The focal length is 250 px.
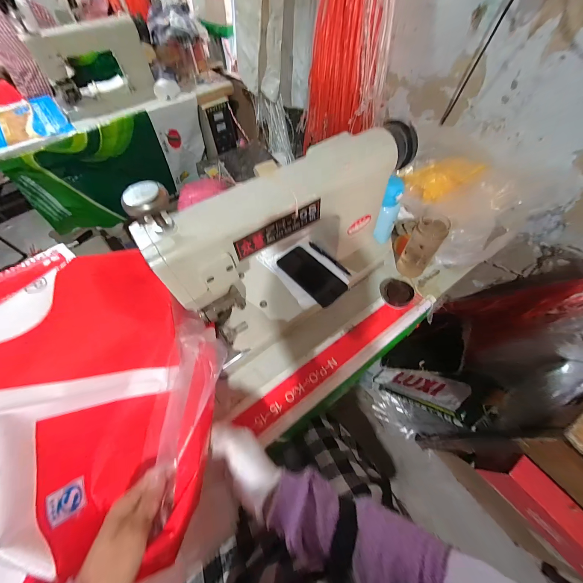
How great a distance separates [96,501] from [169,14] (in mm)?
1791

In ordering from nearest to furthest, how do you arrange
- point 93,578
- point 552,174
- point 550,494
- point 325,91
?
point 93,578
point 550,494
point 552,174
point 325,91

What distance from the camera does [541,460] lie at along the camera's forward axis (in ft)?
1.64

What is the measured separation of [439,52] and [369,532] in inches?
41.45

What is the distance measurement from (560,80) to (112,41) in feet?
5.26

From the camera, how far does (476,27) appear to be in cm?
58.7

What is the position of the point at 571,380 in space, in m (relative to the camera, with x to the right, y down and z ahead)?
(0.563, 0.178, 0.494)

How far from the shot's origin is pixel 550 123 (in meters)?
0.58

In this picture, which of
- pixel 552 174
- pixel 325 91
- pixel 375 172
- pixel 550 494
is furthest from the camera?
pixel 325 91

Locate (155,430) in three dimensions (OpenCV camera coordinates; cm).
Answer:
(-18.1, 18.5, 32.7)

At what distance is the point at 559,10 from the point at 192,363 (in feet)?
3.17

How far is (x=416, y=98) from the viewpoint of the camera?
2.527 ft

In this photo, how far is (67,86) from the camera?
1074 millimetres

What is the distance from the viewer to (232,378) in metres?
0.50

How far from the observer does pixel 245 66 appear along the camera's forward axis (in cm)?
117.4

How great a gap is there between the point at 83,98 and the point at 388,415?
196.0 cm

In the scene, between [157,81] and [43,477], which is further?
[157,81]

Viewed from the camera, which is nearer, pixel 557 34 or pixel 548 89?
pixel 557 34

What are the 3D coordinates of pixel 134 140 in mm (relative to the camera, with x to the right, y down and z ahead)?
(-760, -731, 1190)

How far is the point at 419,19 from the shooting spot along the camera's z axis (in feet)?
2.20

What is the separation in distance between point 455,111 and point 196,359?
92.7cm

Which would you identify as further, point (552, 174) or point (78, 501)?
point (552, 174)

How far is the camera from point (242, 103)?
1585 mm
